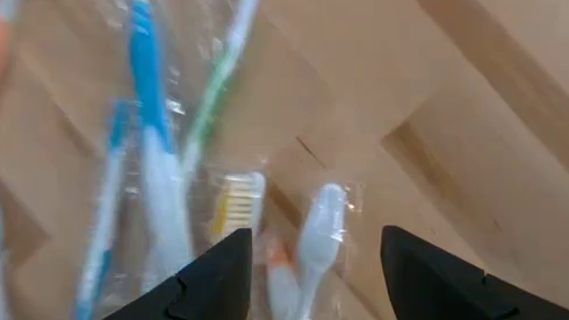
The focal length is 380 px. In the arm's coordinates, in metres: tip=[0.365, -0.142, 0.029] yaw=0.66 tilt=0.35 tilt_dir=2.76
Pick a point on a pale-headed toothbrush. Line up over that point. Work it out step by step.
Pale-headed toothbrush: at (317, 233)
Spot straight below the gripper: (331, 219)
Error right in the image ≈ -0.005 m
Error up in the image ≈ -0.006 m
Image right, in the arm's axes = (cos(yaw), sin(yaw)) = (cos(0.66), sin(0.66)) = (0.790, 0.613)
Image up, in the arm's axes = (-sin(yaw), cos(yaw)) = (-0.613, 0.790)
Move = error right × image right + error up × image up = -0.005 × (0.790, 0.613) + (-0.006) × (-0.613, 0.790) = (0.000, -0.008) m
Target = tip + move = (0.365, -0.142) + (0.000, -0.008) = (0.365, -0.150) m
Length of the move = √(0.000² + (-0.008)²) = 0.008 m
Lined up before moving (within 0.02 m)? 0.008 < 0.02, so yes
